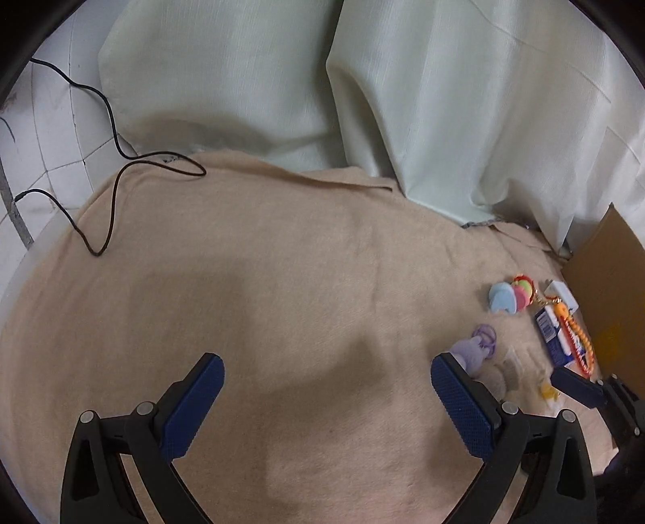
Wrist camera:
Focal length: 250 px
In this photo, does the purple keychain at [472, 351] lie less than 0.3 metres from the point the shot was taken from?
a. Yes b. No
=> a.
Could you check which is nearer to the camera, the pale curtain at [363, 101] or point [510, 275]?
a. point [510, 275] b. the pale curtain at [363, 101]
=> b.
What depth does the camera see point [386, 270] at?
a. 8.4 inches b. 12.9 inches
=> a.
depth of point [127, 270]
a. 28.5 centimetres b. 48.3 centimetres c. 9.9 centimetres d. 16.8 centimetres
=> d.
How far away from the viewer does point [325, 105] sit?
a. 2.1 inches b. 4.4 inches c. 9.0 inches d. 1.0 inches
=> c.
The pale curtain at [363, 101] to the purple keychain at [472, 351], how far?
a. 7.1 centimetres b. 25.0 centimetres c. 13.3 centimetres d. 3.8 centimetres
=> b.
